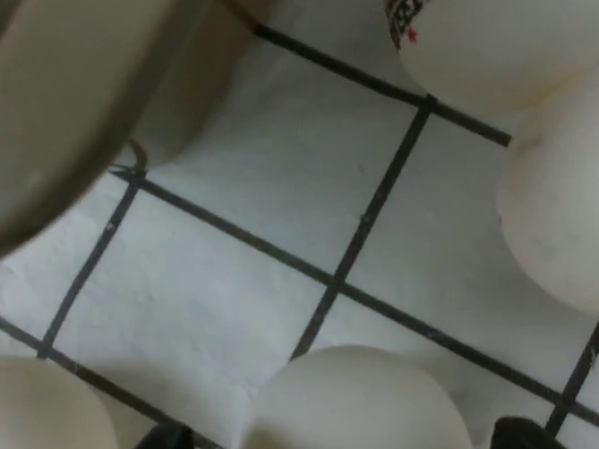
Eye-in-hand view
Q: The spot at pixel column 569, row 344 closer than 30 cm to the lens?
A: Yes
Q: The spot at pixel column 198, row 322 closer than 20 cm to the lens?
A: Yes
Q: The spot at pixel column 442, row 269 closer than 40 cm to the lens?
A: Yes
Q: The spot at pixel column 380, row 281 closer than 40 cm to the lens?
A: Yes
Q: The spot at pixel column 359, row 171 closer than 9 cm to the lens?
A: No
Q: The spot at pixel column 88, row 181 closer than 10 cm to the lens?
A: Yes
